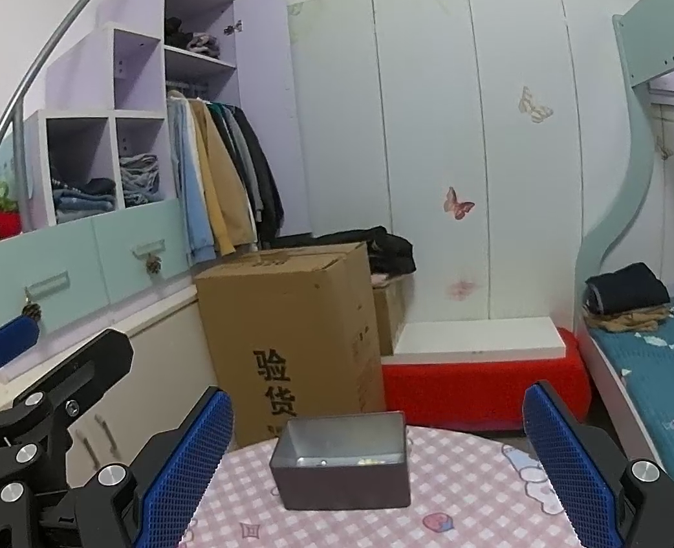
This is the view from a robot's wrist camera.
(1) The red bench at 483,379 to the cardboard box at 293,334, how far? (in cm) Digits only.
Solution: 71.5
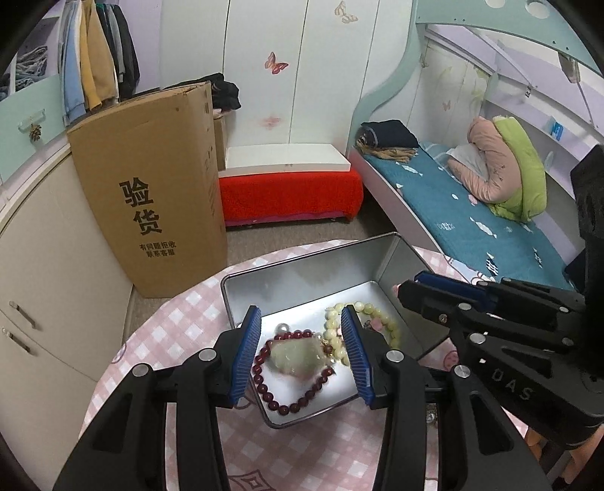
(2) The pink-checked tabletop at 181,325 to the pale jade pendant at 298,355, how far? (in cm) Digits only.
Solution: 10.6
